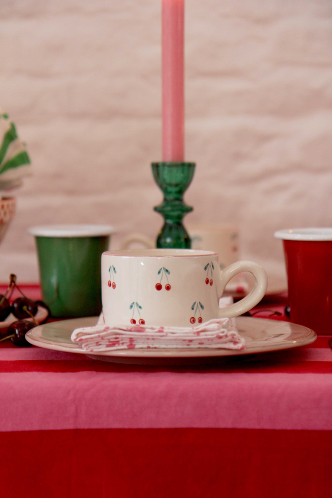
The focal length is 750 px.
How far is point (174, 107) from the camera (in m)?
0.733
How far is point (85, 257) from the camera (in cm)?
72.9
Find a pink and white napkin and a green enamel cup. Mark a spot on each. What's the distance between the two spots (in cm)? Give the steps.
Pink and white napkin: at (160, 336), depth ≈ 54.1 cm
Green enamel cup: at (71, 267), depth ≈ 72.8 cm
Gap across the image ≈ 9.8 cm
Depth gap = 72.8 − 54.1 = 18.7 cm
Straight-line distance = √(gap across the image² + depth gap²) = √(9.8² + 18.7²) = 21.1 cm
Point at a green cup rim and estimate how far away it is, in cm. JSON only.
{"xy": [71, 230], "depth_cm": 76.4}
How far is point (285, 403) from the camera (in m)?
0.508
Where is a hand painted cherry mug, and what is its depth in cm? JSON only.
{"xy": [171, 286], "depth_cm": 56.6}
